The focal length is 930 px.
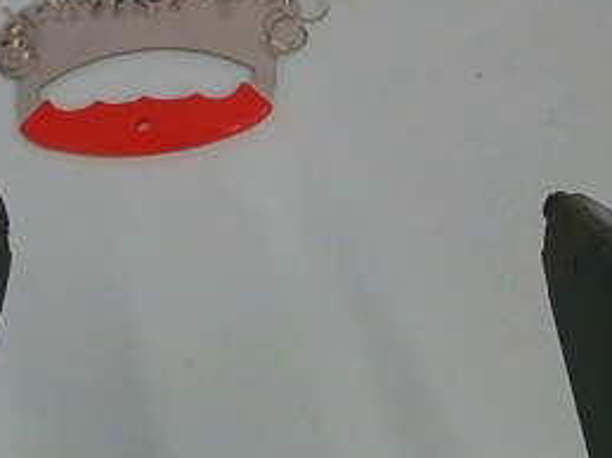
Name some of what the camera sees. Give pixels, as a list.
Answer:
- keyring [147, 86]

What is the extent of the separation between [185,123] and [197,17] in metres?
0.058

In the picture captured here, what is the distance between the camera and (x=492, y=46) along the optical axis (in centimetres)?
42.5

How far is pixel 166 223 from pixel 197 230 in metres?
0.014

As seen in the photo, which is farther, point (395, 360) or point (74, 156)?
point (74, 156)

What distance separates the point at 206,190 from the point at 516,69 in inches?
5.96

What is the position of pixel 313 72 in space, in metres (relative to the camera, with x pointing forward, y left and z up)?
(0.428, -0.003, 0.074)

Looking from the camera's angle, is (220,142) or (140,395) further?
(220,142)

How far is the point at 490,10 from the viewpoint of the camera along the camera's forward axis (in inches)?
17.00

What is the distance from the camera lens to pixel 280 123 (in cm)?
41.9

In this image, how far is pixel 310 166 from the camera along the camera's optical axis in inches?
16.16

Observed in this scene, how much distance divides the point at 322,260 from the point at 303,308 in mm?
22

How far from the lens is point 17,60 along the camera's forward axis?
44.1cm

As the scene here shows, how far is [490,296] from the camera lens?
38.5 centimetres

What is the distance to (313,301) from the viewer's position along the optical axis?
1.278 feet

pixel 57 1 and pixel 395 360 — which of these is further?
pixel 57 1

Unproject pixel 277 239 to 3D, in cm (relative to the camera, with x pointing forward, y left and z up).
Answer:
(40.0, 1.2, -0.4)

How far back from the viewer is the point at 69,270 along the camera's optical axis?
40.2cm
